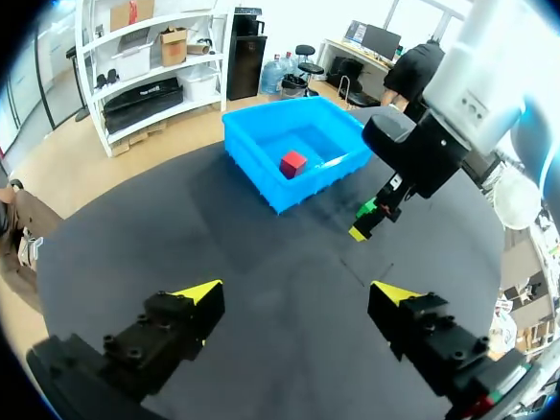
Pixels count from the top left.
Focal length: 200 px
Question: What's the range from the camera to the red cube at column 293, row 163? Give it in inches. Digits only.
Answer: 11.5

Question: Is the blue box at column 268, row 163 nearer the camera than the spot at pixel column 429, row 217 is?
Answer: Yep.

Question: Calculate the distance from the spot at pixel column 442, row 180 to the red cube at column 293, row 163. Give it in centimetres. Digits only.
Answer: 20.3

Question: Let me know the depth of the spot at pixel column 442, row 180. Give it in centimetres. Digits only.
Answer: 15.0

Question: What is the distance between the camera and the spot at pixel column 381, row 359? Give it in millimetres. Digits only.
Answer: 181

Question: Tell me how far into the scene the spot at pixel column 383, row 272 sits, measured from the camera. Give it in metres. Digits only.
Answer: 0.252

